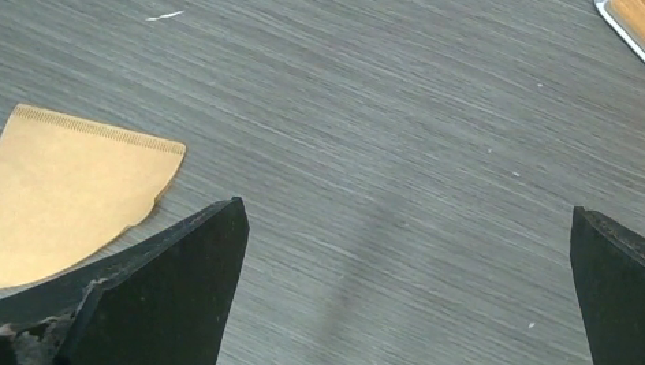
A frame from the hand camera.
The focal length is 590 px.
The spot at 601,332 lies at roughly 4.7 inches from the camera.
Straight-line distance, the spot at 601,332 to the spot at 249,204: 10.7 inches.
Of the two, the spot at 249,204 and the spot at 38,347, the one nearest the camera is the spot at 38,347.
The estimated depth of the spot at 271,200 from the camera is 14.6 inches.
